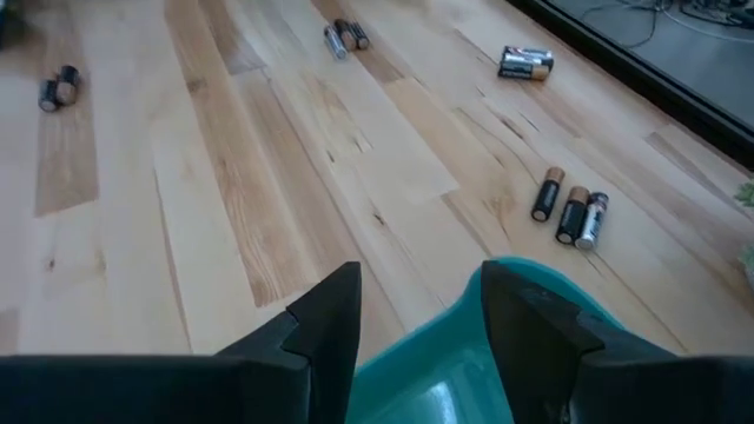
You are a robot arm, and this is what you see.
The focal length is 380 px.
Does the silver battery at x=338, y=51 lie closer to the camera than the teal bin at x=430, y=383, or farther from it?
farther
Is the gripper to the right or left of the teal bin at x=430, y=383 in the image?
left
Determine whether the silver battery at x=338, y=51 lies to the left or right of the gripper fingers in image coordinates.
left
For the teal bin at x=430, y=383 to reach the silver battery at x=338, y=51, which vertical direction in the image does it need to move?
up
